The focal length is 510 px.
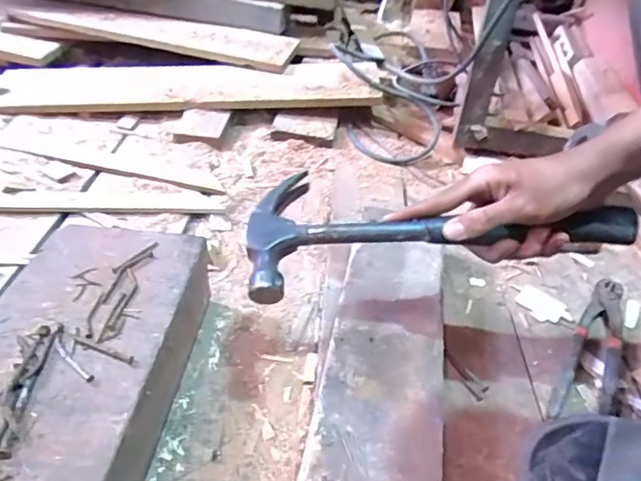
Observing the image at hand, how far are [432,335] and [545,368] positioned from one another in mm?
146

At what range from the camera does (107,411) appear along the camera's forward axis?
347mm

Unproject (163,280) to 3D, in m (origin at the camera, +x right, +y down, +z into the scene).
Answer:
(-0.138, 0.035, 0.450)

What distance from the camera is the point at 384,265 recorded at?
1.779 ft

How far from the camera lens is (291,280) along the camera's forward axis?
1.926 ft

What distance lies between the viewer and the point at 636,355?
21.79 inches

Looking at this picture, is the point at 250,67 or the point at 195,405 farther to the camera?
the point at 250,67

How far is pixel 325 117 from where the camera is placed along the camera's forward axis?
87.1cm

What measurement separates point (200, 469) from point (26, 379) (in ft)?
0.49

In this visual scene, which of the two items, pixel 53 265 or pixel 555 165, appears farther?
pixel 53 265

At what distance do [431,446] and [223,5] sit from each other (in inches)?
33.71

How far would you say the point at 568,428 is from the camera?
439 mm

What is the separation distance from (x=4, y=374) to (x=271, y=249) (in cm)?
21.0

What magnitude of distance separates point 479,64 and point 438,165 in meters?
0.17

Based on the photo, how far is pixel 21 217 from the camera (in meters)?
0.63

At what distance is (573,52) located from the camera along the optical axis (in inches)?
42.21

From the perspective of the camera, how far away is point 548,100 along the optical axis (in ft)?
2.98

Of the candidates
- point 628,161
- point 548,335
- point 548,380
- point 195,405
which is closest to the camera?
point 628,161

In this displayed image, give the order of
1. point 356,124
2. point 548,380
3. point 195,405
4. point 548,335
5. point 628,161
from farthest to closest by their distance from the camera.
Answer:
point 356,124
point 548,335
point 548,380
point 195,405
point 628,161

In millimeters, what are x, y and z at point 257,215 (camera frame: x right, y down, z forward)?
(-54, -21, 432)

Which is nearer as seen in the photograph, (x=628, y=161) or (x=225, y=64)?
(x=628, y=161)

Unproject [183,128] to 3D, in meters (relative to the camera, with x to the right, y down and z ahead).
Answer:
(-0.218, -0.177, 0.809)

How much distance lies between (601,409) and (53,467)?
0.46 metres
